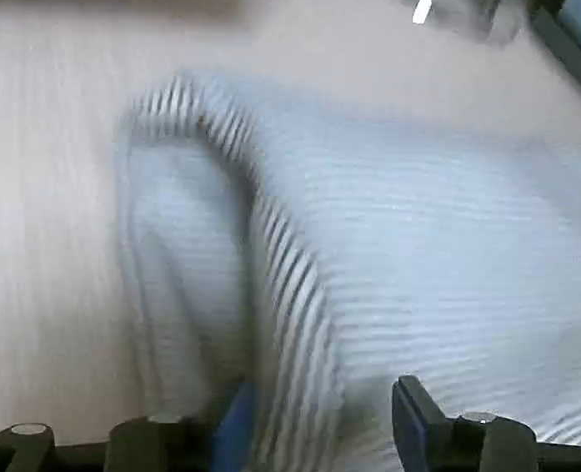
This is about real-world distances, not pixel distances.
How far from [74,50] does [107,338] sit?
151mm

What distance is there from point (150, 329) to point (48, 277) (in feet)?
0.143

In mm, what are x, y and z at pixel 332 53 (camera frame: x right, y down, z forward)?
(24, -108, 361)

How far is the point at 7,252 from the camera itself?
0.196 meters

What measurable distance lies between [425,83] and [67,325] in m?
0.279

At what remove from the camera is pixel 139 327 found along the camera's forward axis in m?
0.188

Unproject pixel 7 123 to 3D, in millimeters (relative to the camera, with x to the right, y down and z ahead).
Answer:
(-114, -45, 230)

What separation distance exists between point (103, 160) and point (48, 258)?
5.3cm

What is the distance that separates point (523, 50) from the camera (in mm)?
496

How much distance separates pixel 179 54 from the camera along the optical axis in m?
0.302

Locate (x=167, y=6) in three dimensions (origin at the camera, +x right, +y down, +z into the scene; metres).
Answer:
(-0.069, -0.127, 0.326)

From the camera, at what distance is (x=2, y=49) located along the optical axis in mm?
255

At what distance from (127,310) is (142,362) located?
0.023 metres

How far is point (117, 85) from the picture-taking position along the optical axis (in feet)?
0.884

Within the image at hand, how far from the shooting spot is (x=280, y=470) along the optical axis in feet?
0.479

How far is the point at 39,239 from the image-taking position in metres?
0.205

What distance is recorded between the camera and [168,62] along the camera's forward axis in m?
0.294
